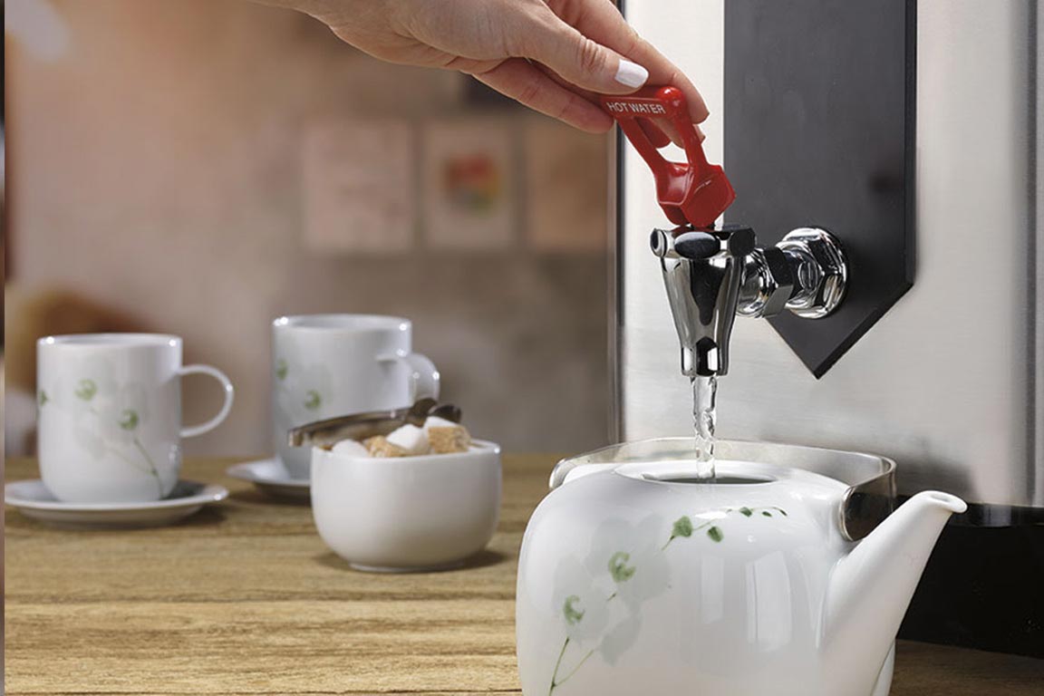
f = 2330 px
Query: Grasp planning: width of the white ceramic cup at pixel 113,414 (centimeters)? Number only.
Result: 8.4
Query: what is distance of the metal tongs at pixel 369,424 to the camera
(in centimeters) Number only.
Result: 120.2
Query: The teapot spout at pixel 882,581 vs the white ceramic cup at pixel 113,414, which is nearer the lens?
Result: teapot spout
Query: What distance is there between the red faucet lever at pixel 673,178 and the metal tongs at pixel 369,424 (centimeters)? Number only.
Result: 39.3
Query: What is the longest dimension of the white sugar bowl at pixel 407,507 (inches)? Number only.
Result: 3.6
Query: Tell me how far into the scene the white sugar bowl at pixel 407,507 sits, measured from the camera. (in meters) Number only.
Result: 1.135
